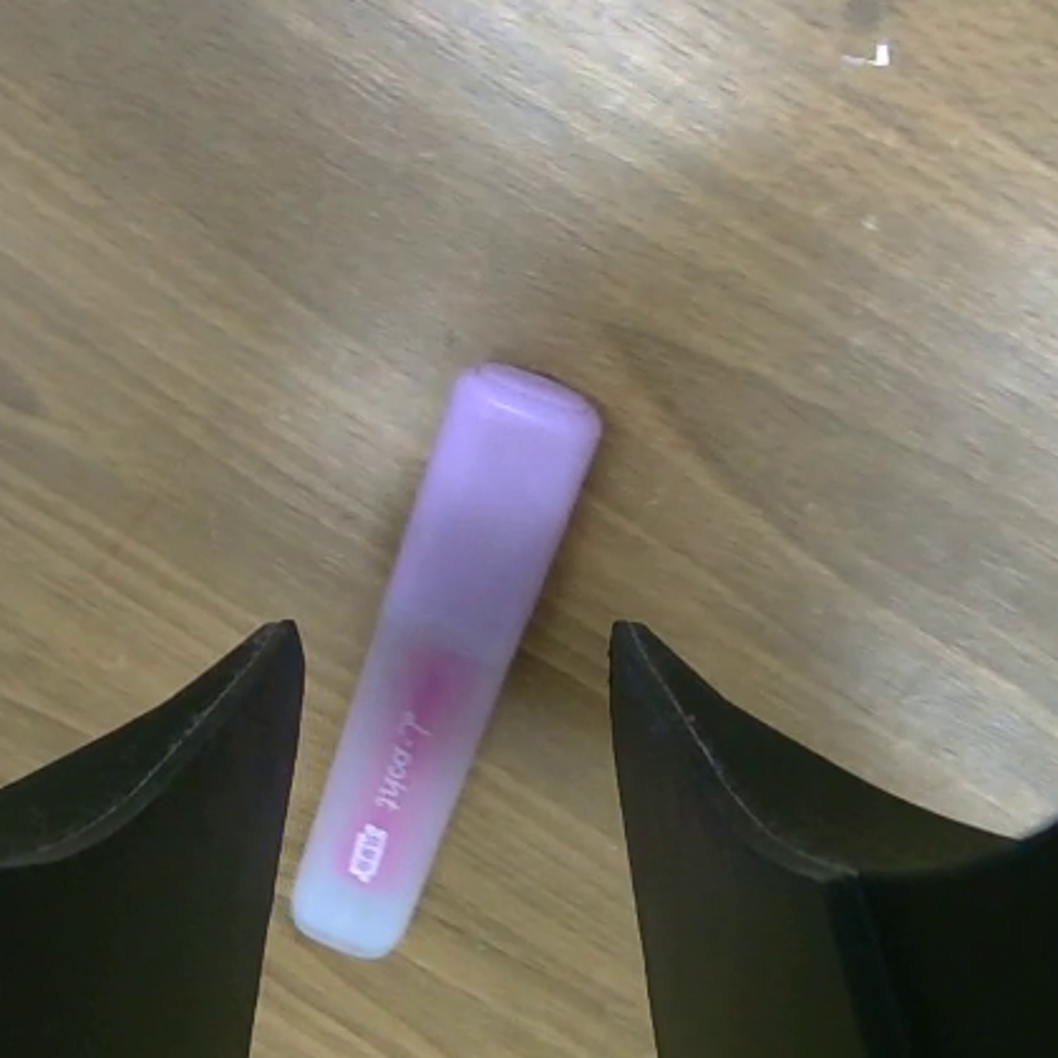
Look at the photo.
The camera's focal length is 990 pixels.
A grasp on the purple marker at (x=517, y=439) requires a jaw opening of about 0.022 m.
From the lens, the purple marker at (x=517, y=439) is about 0.149 m away.
